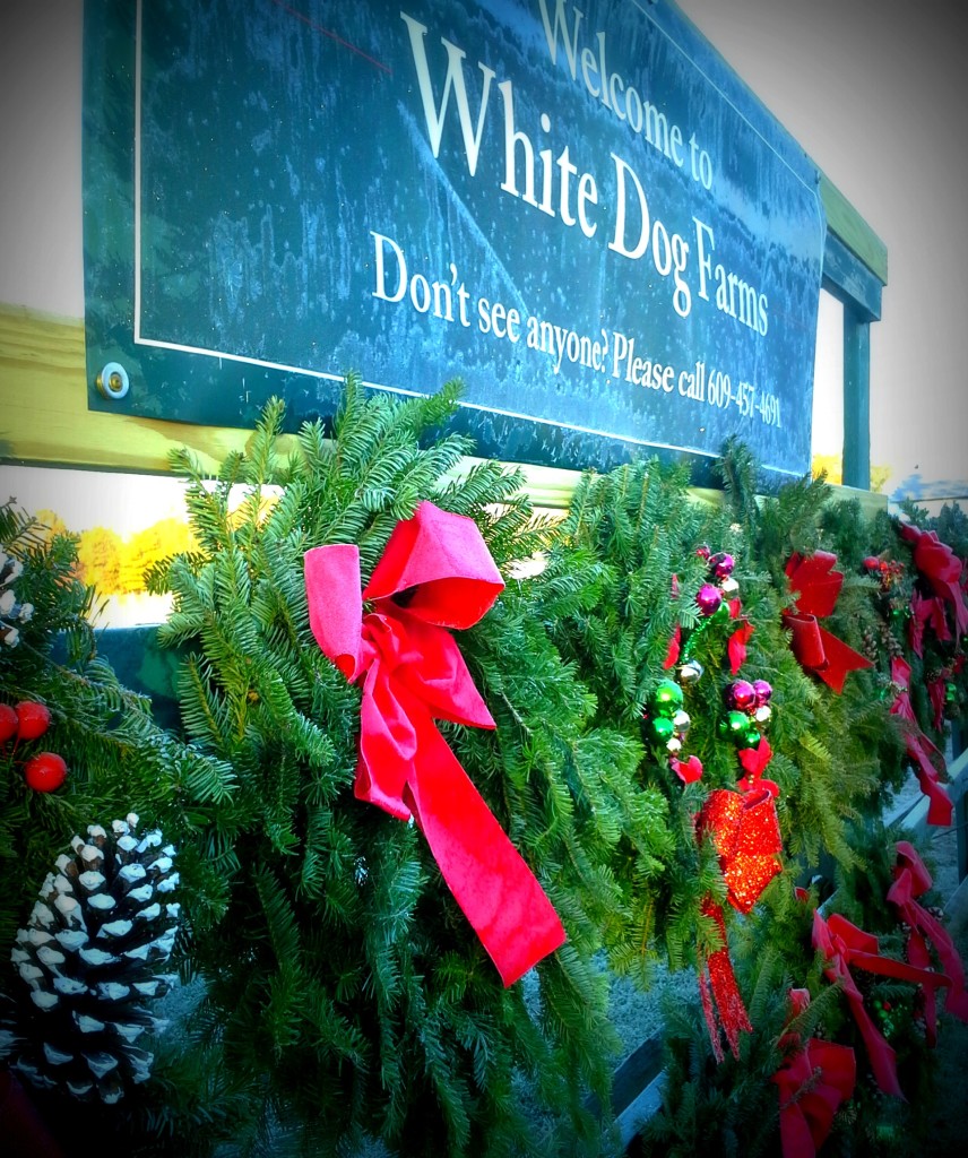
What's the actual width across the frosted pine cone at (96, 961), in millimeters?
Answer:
Roughly 76 mm
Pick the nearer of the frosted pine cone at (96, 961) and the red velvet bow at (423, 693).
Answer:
The frosted pine cone
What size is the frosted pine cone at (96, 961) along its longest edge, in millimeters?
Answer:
Roughly 135 mm
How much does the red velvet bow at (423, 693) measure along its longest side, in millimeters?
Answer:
Roughly 300 mm
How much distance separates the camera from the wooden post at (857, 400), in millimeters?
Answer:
Roughly 2322 mm
